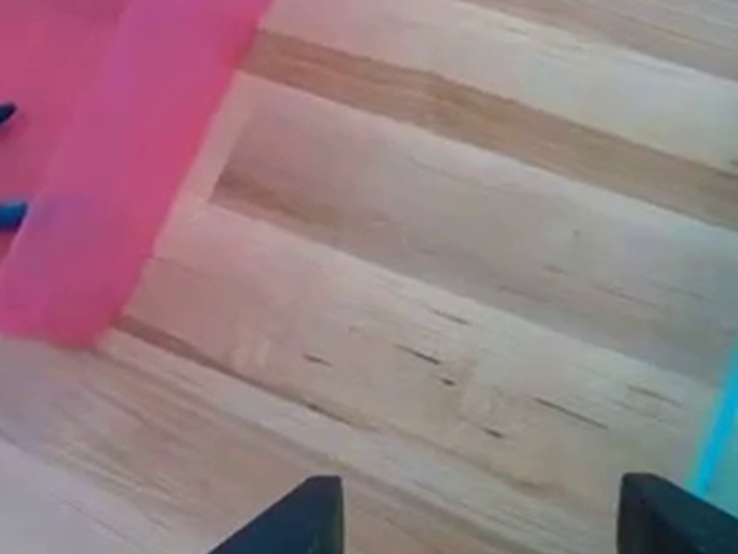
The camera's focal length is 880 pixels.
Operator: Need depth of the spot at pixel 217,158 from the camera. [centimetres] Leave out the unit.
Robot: 28.1
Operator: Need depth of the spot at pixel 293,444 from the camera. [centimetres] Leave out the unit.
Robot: 24.9
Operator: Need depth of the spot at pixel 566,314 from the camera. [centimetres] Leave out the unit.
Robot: 24.6
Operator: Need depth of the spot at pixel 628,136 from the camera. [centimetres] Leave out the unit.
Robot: 25.9
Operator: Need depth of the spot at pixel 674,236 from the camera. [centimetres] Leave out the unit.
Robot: 24.8
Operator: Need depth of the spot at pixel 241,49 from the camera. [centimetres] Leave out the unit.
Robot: 28.8
